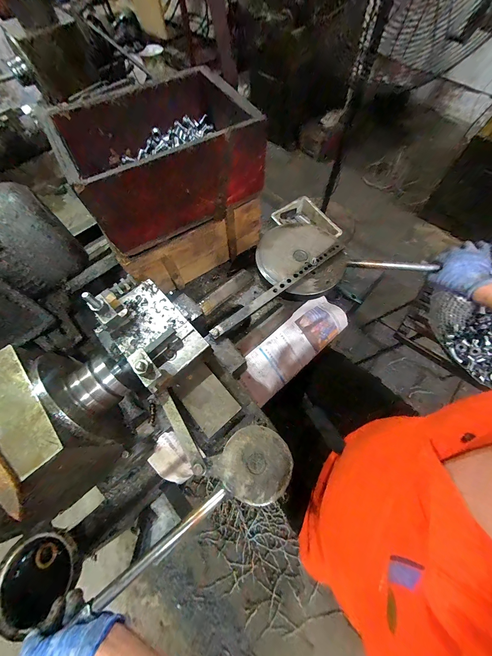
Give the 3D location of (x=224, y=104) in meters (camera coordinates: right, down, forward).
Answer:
(-0.046, -0.485, 0.534)

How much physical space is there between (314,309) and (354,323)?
0.86 m

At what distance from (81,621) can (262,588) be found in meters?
0.96

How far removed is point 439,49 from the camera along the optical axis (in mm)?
1235

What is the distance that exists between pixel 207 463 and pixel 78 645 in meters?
0.25

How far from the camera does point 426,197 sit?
5.765ft

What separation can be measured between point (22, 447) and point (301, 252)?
20.88 inches

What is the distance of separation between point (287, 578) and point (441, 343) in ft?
3.48

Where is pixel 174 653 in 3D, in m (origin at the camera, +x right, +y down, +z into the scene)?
(-0.265, 1.198, 0.908)

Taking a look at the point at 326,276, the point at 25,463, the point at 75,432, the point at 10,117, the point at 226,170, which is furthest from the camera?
the point at 10,117

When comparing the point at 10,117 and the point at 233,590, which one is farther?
the point at 233,590

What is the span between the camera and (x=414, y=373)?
1272 millimetres

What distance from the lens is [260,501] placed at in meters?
0.34

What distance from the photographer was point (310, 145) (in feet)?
6.72

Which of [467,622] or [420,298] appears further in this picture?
[420,298]

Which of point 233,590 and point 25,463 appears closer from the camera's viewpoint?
point 25,463

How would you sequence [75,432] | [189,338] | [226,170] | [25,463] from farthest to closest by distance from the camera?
[226,170], [189,338], [75,432], [25,463]

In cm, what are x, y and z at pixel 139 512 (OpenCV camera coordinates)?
(-22.2, 38.4, 51.4)

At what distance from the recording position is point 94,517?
1.586ft

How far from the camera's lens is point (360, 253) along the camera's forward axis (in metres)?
1.63

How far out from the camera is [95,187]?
371mm

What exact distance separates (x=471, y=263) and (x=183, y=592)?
56.82 inches

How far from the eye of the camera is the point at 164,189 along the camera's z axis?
433 mm
